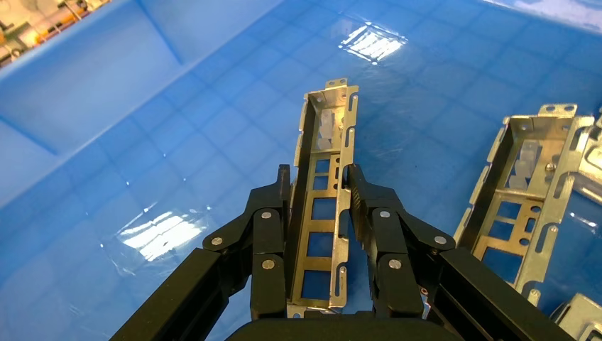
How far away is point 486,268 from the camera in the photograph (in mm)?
94

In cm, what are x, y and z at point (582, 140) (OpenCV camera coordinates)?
(12.8, -1.5, 14.0)

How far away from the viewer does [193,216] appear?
0.653ft

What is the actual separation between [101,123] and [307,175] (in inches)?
7.34

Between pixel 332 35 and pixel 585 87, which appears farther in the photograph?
pixel 332 35

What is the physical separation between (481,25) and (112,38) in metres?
0.275

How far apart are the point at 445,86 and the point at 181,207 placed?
0.638 ft

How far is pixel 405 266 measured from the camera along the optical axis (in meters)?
0.093

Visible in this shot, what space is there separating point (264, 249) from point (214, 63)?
8.80 inches

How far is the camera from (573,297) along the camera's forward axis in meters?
0.125

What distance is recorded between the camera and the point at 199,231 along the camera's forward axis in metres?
0.193

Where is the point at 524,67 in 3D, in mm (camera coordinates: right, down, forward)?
(146, -70, 200)

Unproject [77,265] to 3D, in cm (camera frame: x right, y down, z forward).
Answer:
(-14.6, 5.9, 19.9)

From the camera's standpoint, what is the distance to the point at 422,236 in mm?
110

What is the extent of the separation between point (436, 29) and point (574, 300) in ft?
0.649

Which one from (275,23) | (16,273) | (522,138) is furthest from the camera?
(275,23)

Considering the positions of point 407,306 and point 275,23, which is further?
point 275,23

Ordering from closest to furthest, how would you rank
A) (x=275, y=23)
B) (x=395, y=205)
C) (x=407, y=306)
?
(x=407, y=306) < (x=395, y=205) < (x=275, y=23)

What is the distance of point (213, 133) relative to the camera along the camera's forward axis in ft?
0.763

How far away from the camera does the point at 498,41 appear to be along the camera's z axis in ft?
0.710

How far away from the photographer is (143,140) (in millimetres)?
244

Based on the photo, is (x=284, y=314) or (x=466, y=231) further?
(x=466, y=231)

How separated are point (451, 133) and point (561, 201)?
7.0 centimetres
